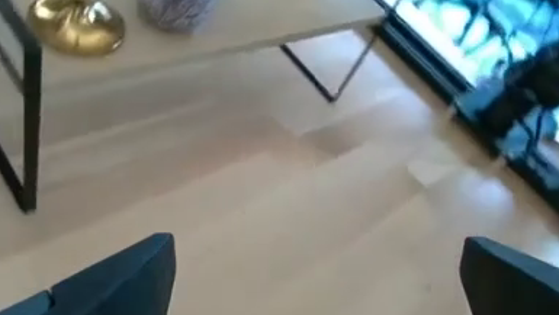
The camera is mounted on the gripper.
The surface at [508, 299] and the surface at [166, 48]: which of them is farther from the lens?
The surface at [166, 48]
How far do you reckon the surface at [166, 48] is from the surface at [508, 299]? Report lengths in inches.
About 13.1 inches
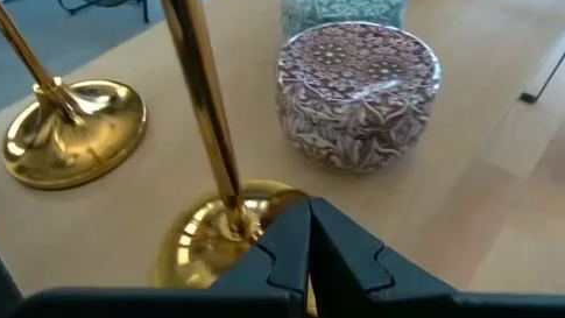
The surface at [155, 192] and the surface at [421, 33]: which of them is farther from the lens?
The surface at [421, 33]
How far do you reckon the surface at [281, 117] is from the surface at [103, 94]? Report lengths in inches.
About 3.6 inches
